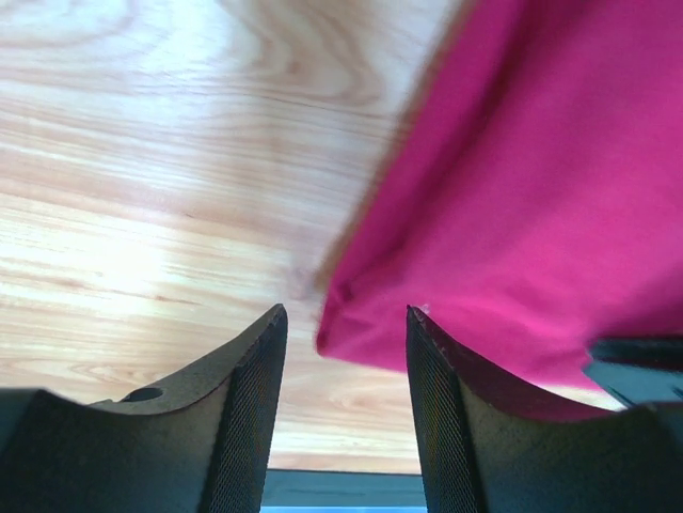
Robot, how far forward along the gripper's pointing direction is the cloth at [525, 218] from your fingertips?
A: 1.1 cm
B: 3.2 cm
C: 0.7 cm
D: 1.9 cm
B
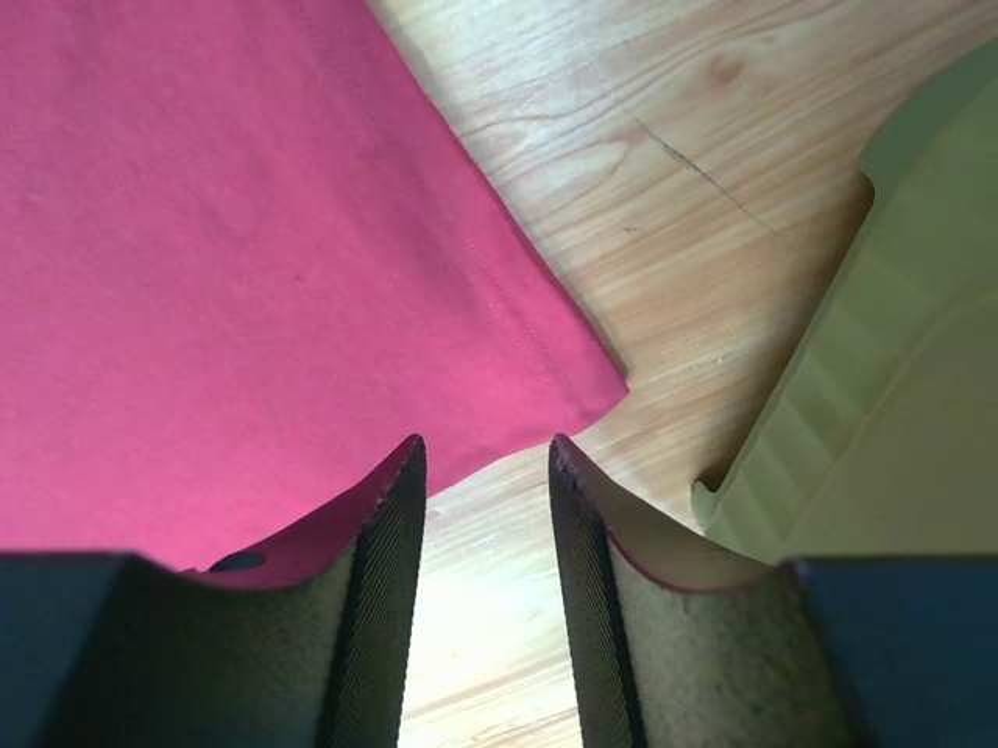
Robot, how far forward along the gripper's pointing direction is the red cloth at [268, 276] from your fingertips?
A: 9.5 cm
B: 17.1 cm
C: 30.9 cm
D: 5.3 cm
D
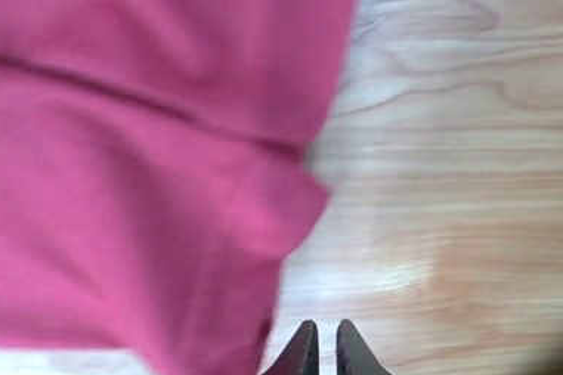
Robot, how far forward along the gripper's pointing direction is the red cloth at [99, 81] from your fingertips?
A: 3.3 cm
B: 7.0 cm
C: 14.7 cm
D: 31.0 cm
A
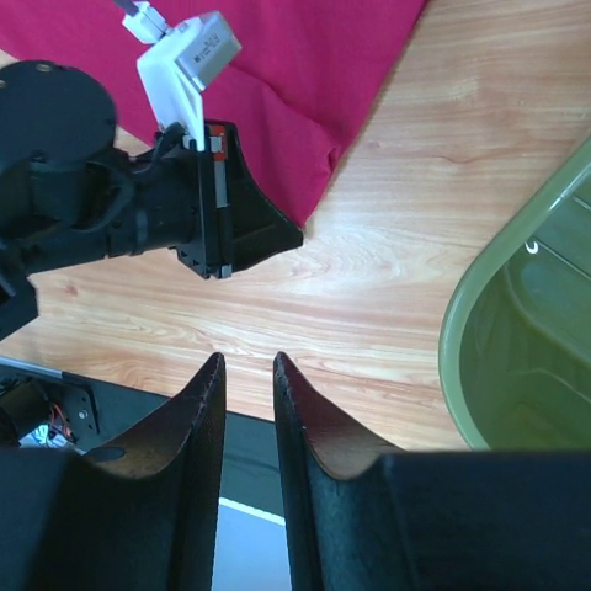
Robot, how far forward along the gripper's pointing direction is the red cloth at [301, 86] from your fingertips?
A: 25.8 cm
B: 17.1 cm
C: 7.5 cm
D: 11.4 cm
A
